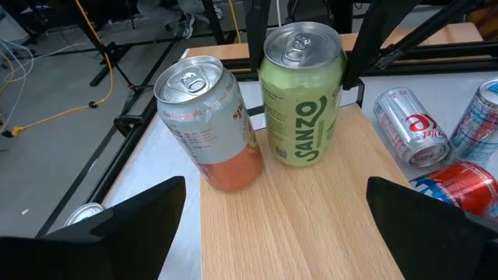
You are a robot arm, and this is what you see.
Give me the longest visible dimension of the silver-and-orange can at <211, 125>. Measure in mm. Number only. -> 128
How broad is the green SANZO can at <299, 93>? Measure in mm. Number only. -> 62
Depth estimate for the shelf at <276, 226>, please. Measure in mm. Number only. -> 226
What is the real-world size of the green SANZO can at <299, 93> at its longest? Measure in mm. Number only. -> 130
Quick check: width of the silver-and-orange can at <211, 125>? Measure in mm. Number only. -> 59
